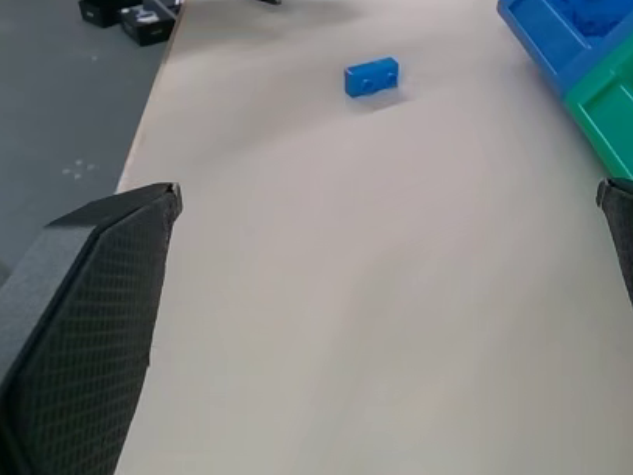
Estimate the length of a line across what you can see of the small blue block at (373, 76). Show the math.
Actual span ≈ 3.1 cm
Endpoints: (345, 84), (398, 71)
Span in pixels = √((398 - 345)² + (84 - 71)²) = 55 px
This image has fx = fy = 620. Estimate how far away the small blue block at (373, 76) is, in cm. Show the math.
Distance from the camera = focal length × actual span / span in pixels = 620 × 3.1 / 55 = 34.9 cm
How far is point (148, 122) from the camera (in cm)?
33.0
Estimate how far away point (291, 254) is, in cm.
24.9
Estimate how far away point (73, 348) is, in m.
0.065
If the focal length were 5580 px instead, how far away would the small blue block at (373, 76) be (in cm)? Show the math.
Distance from the camera = focal length × actual span / span in pixels = 5580 × 3.1 / 55 = 314.5 cm
